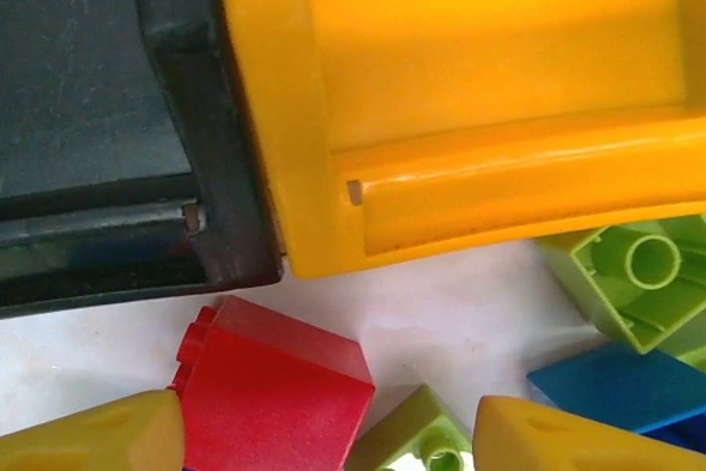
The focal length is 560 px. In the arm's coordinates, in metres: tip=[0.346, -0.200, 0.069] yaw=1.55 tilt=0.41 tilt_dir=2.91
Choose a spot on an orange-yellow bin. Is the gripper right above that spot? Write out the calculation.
Orange-yellow bin: pixel (482, 58)
Where the gripper would land: (318, 370)
Error right in the picture ≈ 0.044 m
Error up in the picture ≈ 0.073 m
Picture right, in the arm's axes = (cos(yaw), sin(yaw)) = (cos(1.55), sin(1.55)) = (0.021, 1.000)
Picture up, in the arm's axes = (-sin(yaw), cos(yaw)) = (-1.000, 0.021)
Move = error right × picture right + error up × picture up = 0.044 × (0.021, 1.000) + 0.073 × (-1.000, 0.021) = (-0.072, 0.046) m
New position = tip + move = (0.346, -0.200) + (-0.072, 0.046) = (0.274, -0.154) m
Distance to move = √((-0.072)² + 0.046²) = 0.085 m
Lined up (within 0.02 m)? 0.085 ≥ 0.02, so no
